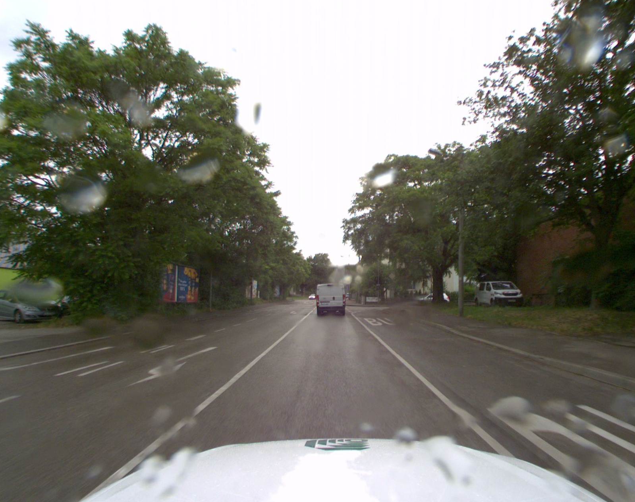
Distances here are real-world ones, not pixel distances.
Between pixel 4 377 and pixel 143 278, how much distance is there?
13540 millimetres

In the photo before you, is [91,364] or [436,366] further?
[91,364]

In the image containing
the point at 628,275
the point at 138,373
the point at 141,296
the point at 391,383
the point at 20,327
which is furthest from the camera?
the point at 141,296

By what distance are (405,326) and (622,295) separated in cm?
870

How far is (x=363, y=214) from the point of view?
34765 mm

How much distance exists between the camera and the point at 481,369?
7476 millimetres

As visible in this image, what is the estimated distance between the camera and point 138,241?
1897 cm

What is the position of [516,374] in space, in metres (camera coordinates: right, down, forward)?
(3.70, 2.26, 6.84)

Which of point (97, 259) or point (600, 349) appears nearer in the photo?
point (600, 349)

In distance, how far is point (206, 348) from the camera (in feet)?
36.2

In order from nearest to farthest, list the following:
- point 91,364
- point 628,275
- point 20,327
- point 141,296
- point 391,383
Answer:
point 391,383, point 91,364, point 628,275, point 20,327, point 141,296

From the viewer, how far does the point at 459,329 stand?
14369mm

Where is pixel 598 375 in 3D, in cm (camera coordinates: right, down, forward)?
(487, 213, 631)

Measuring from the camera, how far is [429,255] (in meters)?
27.9

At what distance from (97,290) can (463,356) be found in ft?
52.9

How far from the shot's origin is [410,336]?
1321cm

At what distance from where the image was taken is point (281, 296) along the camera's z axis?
7576 cm

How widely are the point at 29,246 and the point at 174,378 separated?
14.6m

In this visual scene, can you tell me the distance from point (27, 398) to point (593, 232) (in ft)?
63.6

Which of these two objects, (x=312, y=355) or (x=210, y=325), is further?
(x=210, y=325)

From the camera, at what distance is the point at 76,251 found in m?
16.8

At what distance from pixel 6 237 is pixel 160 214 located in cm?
555

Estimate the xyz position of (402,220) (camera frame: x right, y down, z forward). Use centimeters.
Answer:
(631, -216, 2858)
